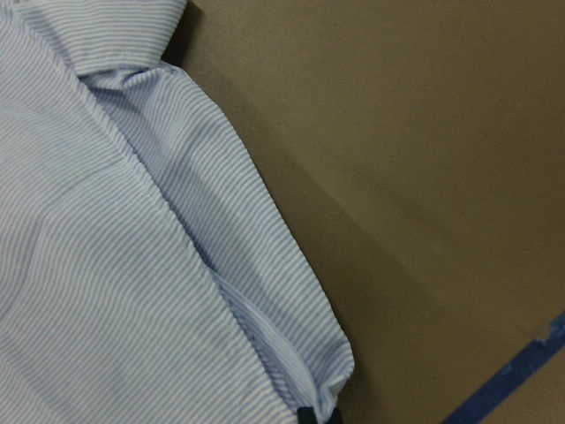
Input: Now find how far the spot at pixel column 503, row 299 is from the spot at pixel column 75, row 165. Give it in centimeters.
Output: My estimate is 20.4 centimeters.
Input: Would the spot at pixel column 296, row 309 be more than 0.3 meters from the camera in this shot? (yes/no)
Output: No.
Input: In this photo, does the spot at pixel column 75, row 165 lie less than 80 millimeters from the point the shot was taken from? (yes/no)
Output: No.
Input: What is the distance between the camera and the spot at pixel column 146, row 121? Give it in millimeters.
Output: Approximately 206 millimeters.
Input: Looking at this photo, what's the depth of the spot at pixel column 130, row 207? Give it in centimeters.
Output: Depth: 18.6 centimeters.
